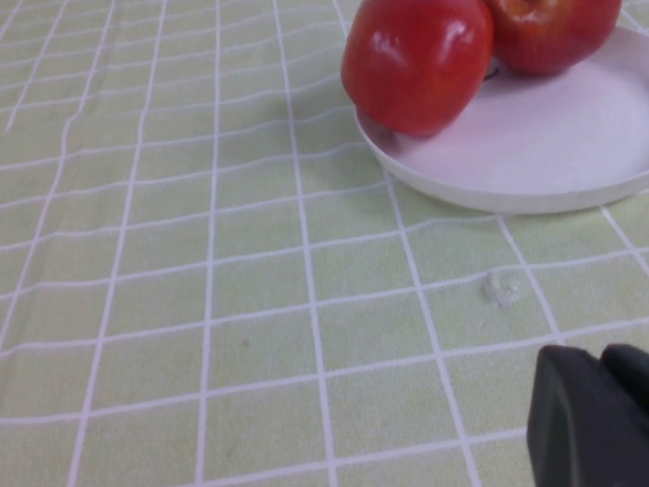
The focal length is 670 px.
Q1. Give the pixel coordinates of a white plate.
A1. (556, 145)

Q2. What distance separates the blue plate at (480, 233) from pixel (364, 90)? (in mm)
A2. I don't see a blue plate.

